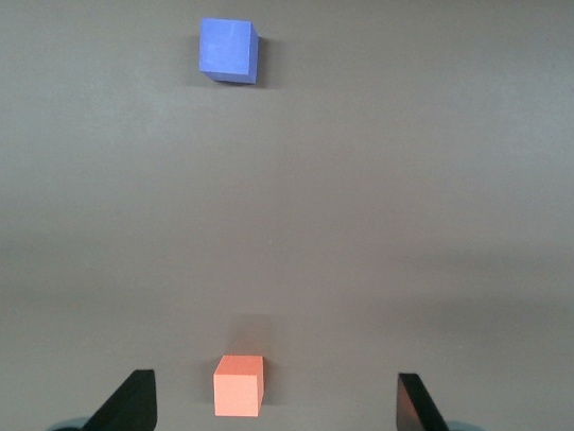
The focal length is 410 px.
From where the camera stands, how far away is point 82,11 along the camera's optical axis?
55.7 centimetres

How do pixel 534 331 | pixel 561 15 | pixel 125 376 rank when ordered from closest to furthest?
pixel 561 15
pixel 534 331
pixel 125 376

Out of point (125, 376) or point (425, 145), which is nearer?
point (425, 145)

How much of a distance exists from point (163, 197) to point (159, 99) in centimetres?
13.3

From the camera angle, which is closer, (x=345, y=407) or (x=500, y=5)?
(x=500, y=5)

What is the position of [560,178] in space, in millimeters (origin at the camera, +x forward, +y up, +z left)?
(543, 50, -375)

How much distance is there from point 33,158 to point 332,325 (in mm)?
483

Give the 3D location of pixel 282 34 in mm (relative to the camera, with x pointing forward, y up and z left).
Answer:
(543, 236, 5)

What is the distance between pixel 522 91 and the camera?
532mm

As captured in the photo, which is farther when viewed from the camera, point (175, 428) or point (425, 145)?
point (175, 428)

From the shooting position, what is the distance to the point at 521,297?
0.57 m

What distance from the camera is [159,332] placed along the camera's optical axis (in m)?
0.61

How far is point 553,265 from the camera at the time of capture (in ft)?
1.83

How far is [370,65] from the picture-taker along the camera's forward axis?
54.1 cm

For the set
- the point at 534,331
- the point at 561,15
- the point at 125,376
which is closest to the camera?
the point at 561,15

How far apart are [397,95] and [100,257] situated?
474 millimetres

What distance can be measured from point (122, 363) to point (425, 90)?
0.59 metres

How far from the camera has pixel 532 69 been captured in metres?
0.53

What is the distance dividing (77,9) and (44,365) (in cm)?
51.4

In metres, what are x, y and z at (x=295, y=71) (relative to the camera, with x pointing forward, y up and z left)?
(0.549, 0.190, -0.012)

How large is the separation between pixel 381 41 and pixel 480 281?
357mm

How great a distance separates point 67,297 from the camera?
0.61 metres

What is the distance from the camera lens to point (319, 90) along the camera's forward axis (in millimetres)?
550
